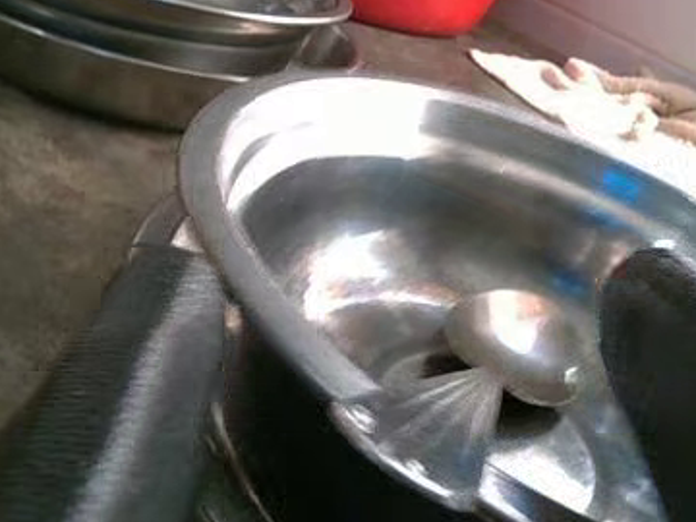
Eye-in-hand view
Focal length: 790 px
How far away does the spot at x=198, y=397 sit from the point where this was shot? -> Roughly 8.0cm.
Let me check the distance from the spot at x=337, y=105 to the spot at x=31, y=159. -> Roughly 9.8cm.
between the spot at x=31, y=159 and the spot at x=463, y=35 which is further from camera -> The spot at x=463, y=35.
Find the depth of the spot at x=449, y=345. -> Roughly 18.2cm.
When you look at this picture and think about how far things are from the camera, which would you say is nearer, the spot at x=337, y=105 or the spot at x=242, y=72? -> The spot at x=337, y=105.
The spot at x=236, y=78 — depth? -> Roughly 24.2cm.
